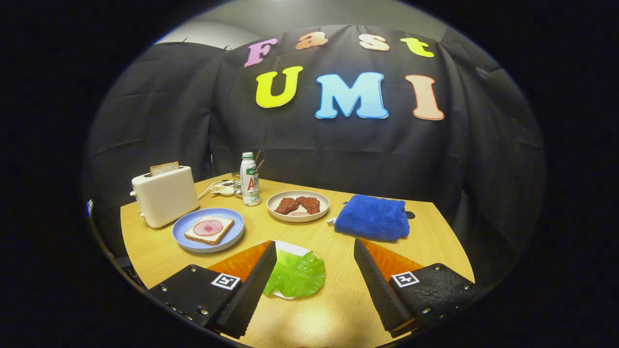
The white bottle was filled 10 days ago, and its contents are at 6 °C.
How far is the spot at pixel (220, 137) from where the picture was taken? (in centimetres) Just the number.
90.2

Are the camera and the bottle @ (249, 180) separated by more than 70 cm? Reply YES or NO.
NO

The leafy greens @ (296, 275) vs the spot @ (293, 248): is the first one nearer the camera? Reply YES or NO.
YES

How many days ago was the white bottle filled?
The white bottle was filled 10 days ago.

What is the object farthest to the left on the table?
A white toaster

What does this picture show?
A two-fingered gripper reaches over a wooden table set with food and household items, in front of a black curtain with colourful letters on it.

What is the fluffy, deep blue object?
A folded towel

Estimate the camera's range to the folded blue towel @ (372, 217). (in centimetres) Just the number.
33.4

